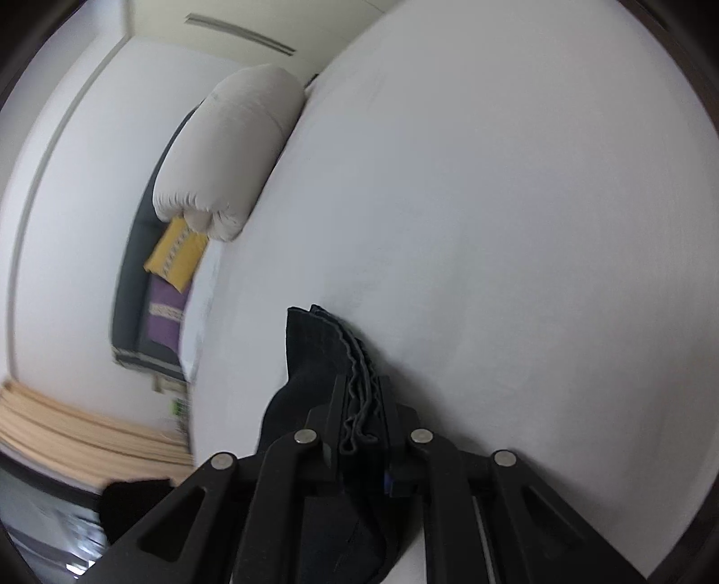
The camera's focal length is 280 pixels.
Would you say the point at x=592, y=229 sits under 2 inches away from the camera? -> Nope.
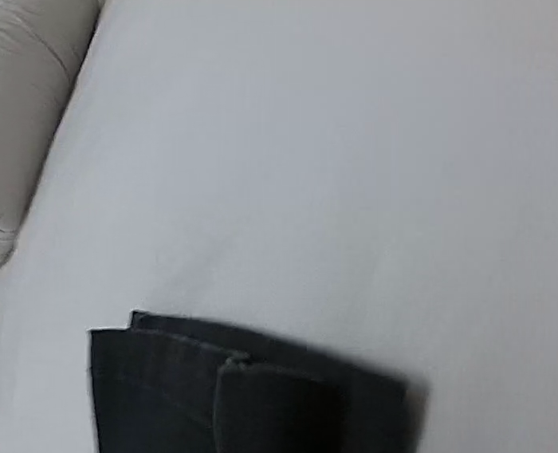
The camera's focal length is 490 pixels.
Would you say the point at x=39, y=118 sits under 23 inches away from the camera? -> Nope.
